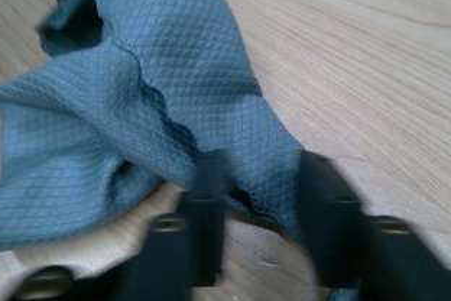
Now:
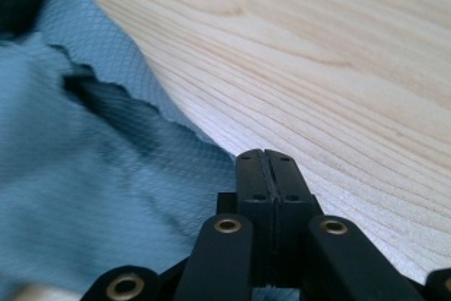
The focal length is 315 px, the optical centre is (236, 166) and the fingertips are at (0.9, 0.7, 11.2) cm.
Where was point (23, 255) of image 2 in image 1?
[167, 156]
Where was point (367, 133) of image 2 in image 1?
out of view
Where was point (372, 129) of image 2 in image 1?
out of view
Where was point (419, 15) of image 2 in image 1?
out of view
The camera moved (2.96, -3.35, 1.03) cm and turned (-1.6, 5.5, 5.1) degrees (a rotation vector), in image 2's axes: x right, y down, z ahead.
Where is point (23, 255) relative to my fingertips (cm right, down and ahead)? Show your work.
In image 1: (167, 156)
Lens distortion: small
With the camera's turn undone = (167, 156) rotated by (1.6, -5.5, -5.1) degrees = (133, 155)
Shift in x = 133 - 23 = 110 px
Pixels from centre = 133 - 236 = -103 px
Depth = (focal length * move right - pixels from centre * move ahead) / shift = (315 * 2.96 - (-103) * 1.03) / 110 = (932.4 - (-106.09)) / 110 = 1038.49 / 110 = 9.4 cm
Right of the camera = (x - centre x) * depth / focal length = (23 - 236) * 9.4 / 315 = -6.4 cm
Down from the camera = (y - centre y) * depth / focal length = (255 - 166) * 9.4 / 315 = 2.7 cm
From the fingertips = (right, down, depth) - fingertips = (-6.4, 2.7, 9.4) - (0.9, 0.7, 11.2) = (-7.3, 2.0, -1.8) cm
Between the fingers? no
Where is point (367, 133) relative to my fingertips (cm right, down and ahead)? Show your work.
In image 1: out of view, so can't triangulate
Depth by eye ~ 13.9 cm
Right of the camera = (x - centre x) * depth / focal length = (367 - 236) * 13.9 / 315 = 5.8 cm
Down from the camera = (y - centre y) * depth / focal length = (133 - 166) * 13.9 / 315 = -1.5 cm
From the fingertips = (right, down, depth) - fingertips = (5.8, -1.5, 13.9) - (0.9, 0.7, 11.2) = (4.9, -2.2, 2.7) cm
Between the fingers? no
